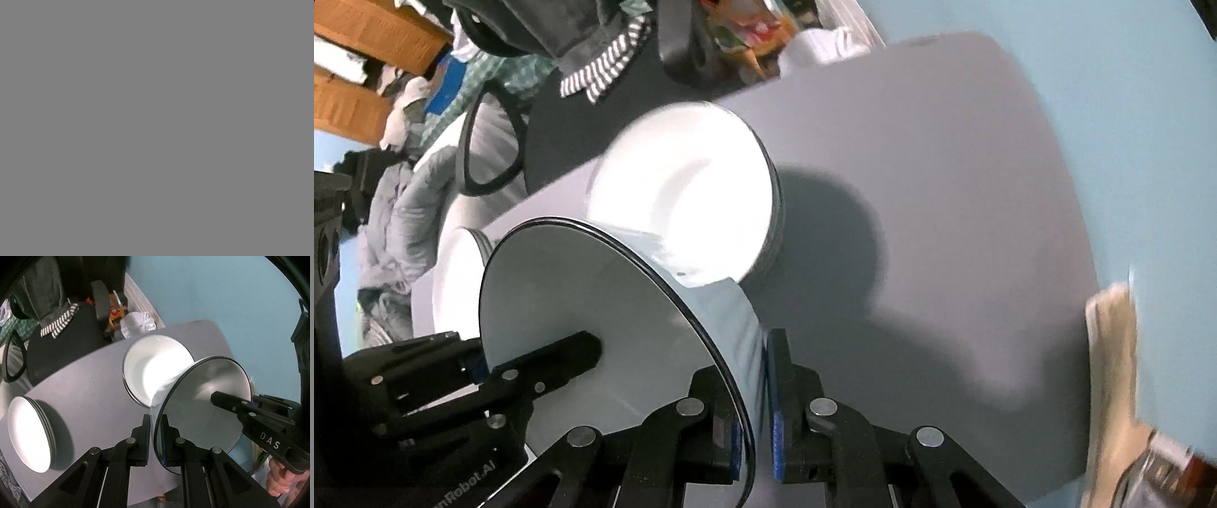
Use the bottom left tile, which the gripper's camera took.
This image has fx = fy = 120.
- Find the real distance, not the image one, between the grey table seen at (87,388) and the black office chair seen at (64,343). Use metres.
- 0.370 metres
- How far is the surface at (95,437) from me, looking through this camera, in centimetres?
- 19.3 centimetres
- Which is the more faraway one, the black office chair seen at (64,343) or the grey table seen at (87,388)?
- The black office chair
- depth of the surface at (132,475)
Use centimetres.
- 19.9 centimetres
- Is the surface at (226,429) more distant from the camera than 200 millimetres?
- No
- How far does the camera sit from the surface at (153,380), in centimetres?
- 18.3 centimetres
